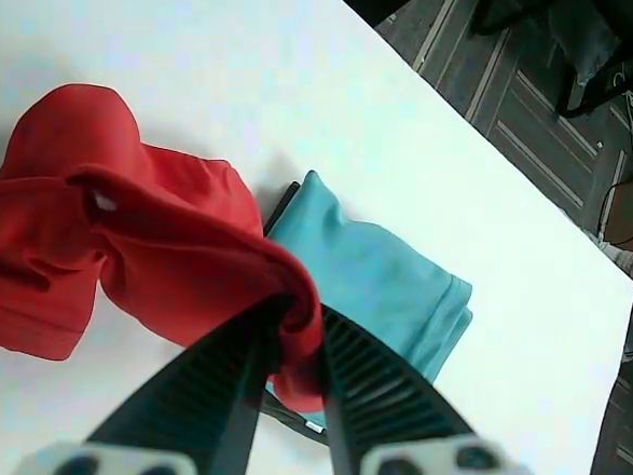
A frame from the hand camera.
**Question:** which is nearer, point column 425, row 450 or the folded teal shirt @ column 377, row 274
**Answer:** point column 425, row 450

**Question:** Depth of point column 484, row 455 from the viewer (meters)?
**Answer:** 0.077

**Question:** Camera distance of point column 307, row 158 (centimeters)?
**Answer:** 38.4

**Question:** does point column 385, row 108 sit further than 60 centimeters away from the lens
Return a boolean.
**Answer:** False

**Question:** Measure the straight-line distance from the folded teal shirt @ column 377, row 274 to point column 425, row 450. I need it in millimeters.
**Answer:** 281

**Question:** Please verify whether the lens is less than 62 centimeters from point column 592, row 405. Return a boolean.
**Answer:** True

